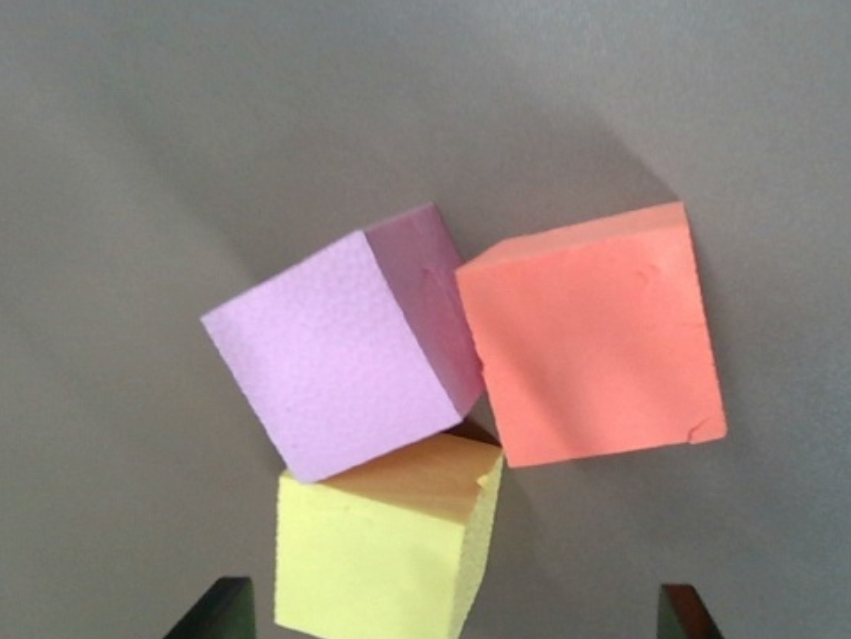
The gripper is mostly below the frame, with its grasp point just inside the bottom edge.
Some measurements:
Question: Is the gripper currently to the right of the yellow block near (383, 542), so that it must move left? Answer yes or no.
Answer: yes

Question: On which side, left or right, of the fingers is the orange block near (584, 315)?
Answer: right

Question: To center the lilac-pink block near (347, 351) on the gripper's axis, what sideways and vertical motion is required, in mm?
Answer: left by 33mm, then up by 62mm

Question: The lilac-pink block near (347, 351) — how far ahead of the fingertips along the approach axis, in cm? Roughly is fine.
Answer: 4cm

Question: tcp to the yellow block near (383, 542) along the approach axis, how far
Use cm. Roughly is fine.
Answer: 5cm

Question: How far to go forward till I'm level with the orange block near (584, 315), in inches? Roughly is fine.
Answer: 1in

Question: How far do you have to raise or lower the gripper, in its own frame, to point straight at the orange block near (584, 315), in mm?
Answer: up by 72mm

